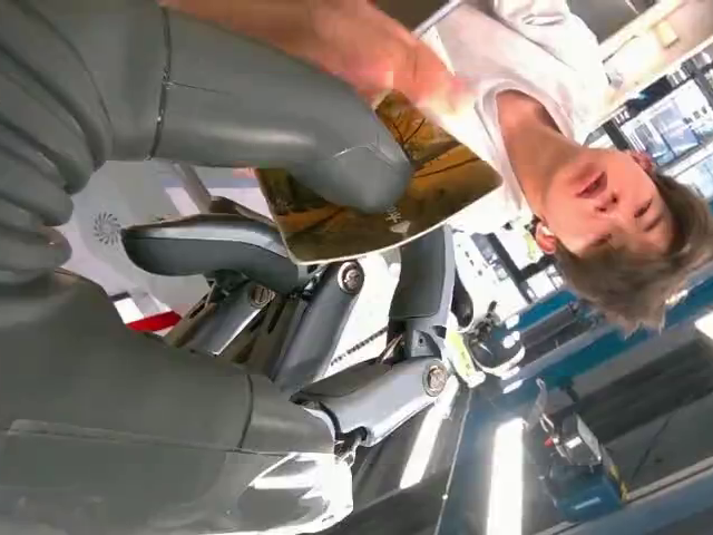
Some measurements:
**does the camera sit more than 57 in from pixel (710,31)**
Yes.

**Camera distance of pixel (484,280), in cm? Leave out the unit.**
206.6

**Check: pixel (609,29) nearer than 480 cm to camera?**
Yes.

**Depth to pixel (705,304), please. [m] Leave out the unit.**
3.253

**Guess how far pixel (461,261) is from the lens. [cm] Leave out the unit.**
201.4

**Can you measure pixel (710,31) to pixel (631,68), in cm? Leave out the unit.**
39.7

